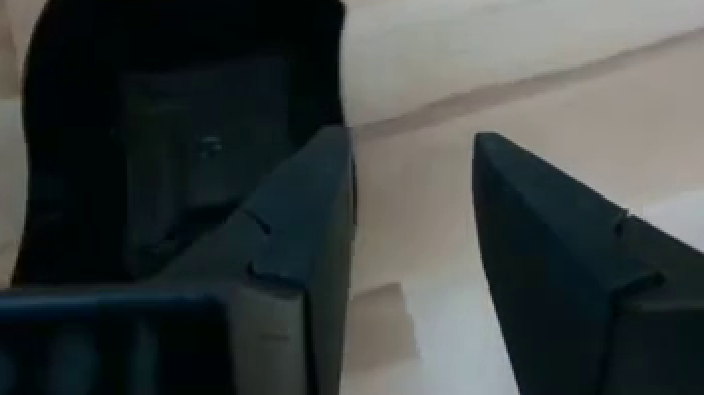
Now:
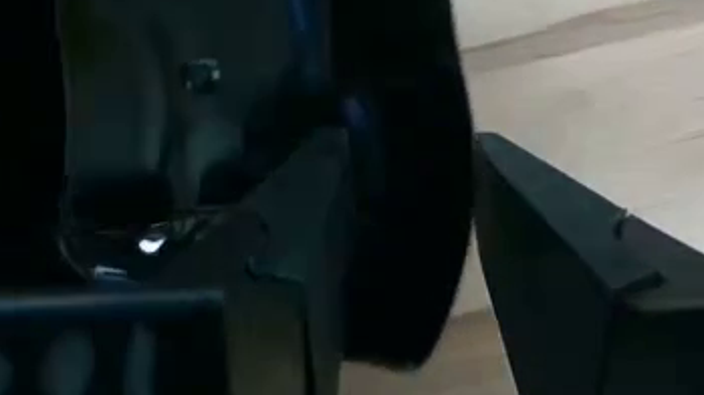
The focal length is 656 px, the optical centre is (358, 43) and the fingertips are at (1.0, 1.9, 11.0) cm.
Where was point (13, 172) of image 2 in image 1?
[104, 213]
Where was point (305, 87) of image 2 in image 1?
[276, 150]
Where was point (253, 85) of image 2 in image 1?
[243, 151]
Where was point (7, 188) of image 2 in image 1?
[101, 222]
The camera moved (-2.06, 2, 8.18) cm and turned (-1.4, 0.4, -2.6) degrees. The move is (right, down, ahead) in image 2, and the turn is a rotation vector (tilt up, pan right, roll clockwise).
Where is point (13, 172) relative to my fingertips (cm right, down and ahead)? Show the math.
Match in image 1: (104, 213)
Lens distortion: small
Without the rotation = (104, 213) rotated by (1.4, -0.4, 2.6) degrees = (93, 185)
Parallax in x = 93 - 13 = 80 px
Pixels from centre = 93 - 358 = -265 px
Depth = (focal length × move right - pixels from centre × move ahead) / parallax = (656 × (-2.06) - (-265) × 8.18) / 80 = (-1351.36 - (-2167.7)) / 80 = 816.34 / 80 = 10.2 cm
Right of the camera = (x - centre x) × depth / focal length = (13 - 358) × 10.2 / 656 = -5.4 cm
Down from the camera = (y - centre y) × depth / focal length = (172 - 43) × 10.2 / 656 = 2.0 cm
From the fingertips = (right, down, depth) - fingertips = (-5.4, 2.0, 10.2) - (1.0, 1.9, 11.0) = (-6.4, 0.1, -0.8) cm
Between the fingers? no
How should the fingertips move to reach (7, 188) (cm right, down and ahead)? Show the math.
Match in image 1: (101, 222)
Lens distortion: small
Without the rotation = (101, 222) rotated by (1.4, -0.4, 2.6) degrees = (90, 193)
Parallax in x = 90 - 7 = 83 px
Pixels from centre = 90 - 358 = -268 px
Depth = (focal length × move right - pixels from centre × move ahead) / parallax = (656 × (-2.06) - (-268) × 8.18) / 83 = (-1351.36 - (-2192.24)) / 83 = 840.88 / 83 = 10.1 cm
Right of the camera = (x - centre x) × depth / focal length = (7 - 358) × 10.1 / 656 = -5.4 cm
Down from the camera = (y - centre y) × depth / focal length = (188 - 43) × 10.1 / 656 = 2.2 cm
From the fingertips = (right, down, depth) - fingertips = (-5.4, 2.2, 10.1) - (1.0, 1.9, 11.0) = (-6.4, 0.3, -0.9) cm
Between the fingers? no
